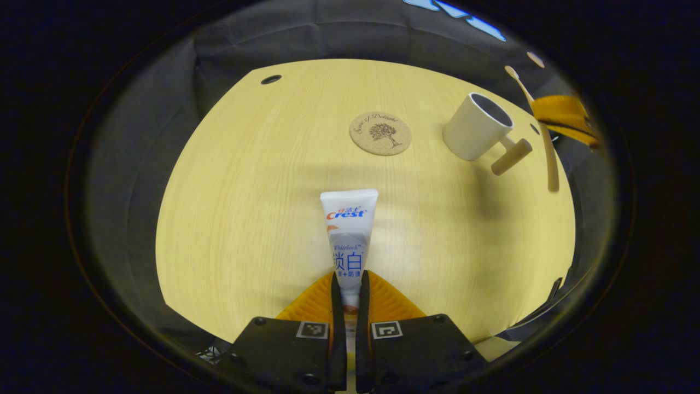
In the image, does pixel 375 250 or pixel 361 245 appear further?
pixel 375 250

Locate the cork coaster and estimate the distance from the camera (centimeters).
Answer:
[380, 133], 25.8 centimeters

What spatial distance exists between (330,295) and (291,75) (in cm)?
54.6

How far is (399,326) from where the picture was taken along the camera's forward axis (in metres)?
0.06

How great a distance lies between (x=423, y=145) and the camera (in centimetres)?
26.0

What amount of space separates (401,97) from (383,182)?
0.813 feet

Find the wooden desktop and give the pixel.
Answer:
[246,208]

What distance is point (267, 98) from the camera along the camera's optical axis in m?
0.30

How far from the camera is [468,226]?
0.21m

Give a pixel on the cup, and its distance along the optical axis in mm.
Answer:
[475, 133], 191 mm

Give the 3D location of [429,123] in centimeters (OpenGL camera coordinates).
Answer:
(15.3, 16.4, -28.1)

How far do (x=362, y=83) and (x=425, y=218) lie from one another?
0.36 metres

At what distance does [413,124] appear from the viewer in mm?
277

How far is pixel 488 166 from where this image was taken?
25.4 cm

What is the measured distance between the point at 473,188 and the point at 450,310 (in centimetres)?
22.1

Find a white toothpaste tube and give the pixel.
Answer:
[348, 229]

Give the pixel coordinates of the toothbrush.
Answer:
[550,161]

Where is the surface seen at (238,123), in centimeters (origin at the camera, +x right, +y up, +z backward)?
(-22.9, 17.4, -26.9)

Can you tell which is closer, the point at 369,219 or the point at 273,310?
the point at 369,219

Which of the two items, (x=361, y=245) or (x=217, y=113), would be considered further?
(x=217, y=113)

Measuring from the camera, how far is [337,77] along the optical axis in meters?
0.34

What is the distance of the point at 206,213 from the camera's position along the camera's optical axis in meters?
0.20
